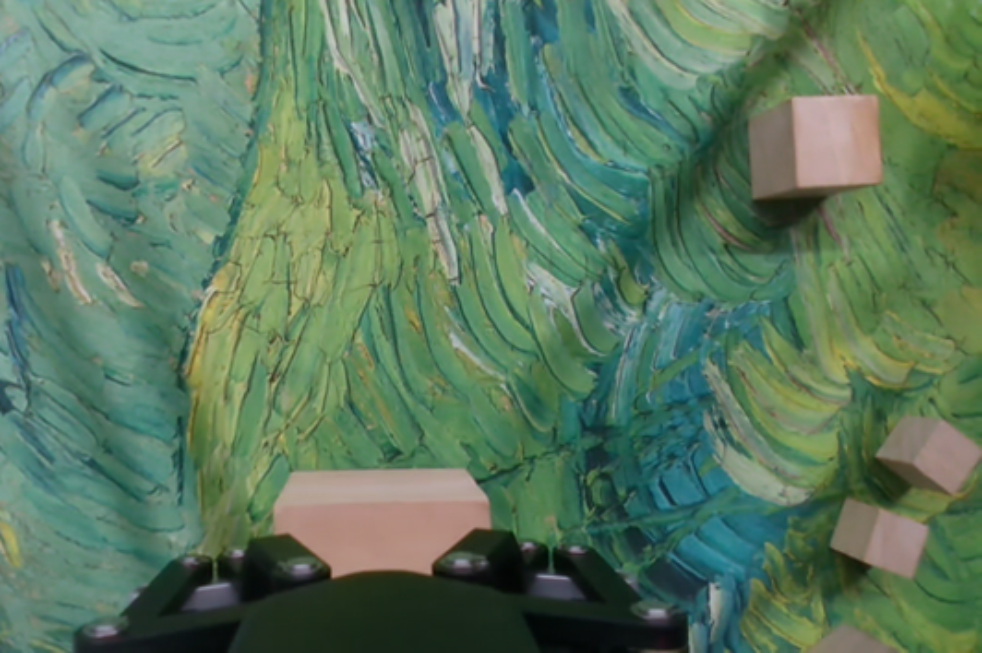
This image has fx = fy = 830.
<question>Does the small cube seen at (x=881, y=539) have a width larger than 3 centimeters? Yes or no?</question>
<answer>No.</answer>
